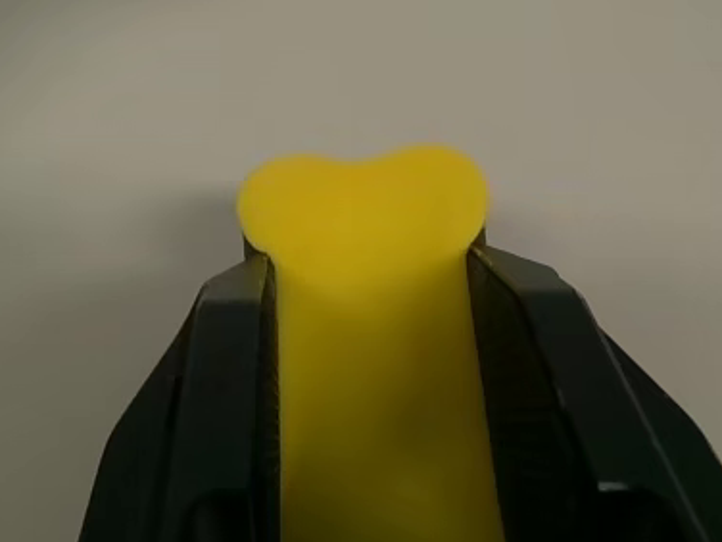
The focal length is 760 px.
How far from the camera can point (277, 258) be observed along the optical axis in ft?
0.313

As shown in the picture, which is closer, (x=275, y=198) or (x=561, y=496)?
(x=561, y=496)

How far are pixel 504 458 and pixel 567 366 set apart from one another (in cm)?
1.7

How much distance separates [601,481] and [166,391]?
38mm

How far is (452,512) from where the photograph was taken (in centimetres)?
8.5

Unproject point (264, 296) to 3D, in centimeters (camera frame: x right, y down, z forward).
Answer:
(-1.0, 0.3, 8.1)

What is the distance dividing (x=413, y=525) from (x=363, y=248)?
0.108ft

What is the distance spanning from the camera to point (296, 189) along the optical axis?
0.100 meters

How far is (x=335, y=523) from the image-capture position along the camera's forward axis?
83 millimetres

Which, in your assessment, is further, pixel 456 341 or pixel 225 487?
pixel 456 341

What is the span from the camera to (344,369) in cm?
9.0

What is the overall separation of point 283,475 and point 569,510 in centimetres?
3.1

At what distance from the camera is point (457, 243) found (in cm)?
9.7

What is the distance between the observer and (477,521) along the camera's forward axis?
0.276 ft

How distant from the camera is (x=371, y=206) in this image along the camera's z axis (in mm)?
99

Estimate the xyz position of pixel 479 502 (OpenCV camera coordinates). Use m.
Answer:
(0.013, 0.025, 0.085)

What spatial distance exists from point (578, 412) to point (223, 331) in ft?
0.108

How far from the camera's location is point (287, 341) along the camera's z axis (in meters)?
0.090

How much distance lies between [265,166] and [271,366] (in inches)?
1.28

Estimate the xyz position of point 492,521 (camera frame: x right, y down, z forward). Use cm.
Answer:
(1.4, 2.7, 8.4)
